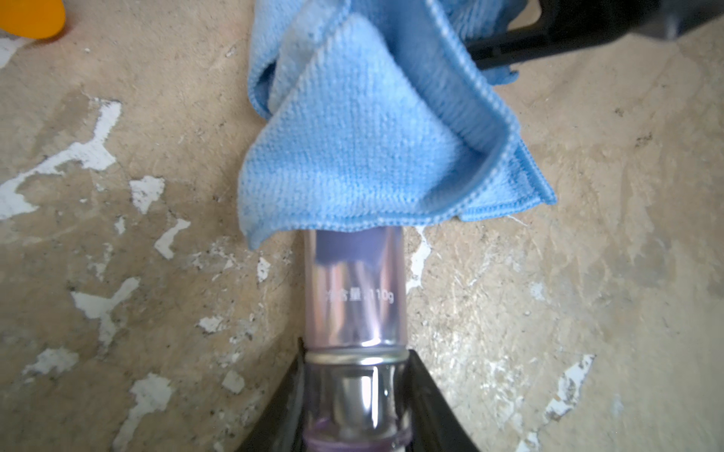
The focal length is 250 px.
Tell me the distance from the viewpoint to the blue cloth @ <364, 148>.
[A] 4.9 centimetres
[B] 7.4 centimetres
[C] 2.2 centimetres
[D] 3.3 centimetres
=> [B]
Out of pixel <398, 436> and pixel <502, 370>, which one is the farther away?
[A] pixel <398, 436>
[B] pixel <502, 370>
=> [B]
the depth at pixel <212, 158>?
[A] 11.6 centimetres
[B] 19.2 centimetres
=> [A]
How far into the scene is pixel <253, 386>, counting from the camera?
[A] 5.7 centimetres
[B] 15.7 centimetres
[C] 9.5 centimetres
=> [C]
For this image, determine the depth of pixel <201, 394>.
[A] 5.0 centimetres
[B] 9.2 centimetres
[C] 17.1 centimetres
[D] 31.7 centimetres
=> [B]
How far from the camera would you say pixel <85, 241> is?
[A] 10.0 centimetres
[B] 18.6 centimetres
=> [A]
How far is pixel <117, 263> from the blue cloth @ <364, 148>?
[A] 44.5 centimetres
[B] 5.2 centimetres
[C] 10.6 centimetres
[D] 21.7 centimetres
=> [C]
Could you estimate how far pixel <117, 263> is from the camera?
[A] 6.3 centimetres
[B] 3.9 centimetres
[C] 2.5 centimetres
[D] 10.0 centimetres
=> [D]
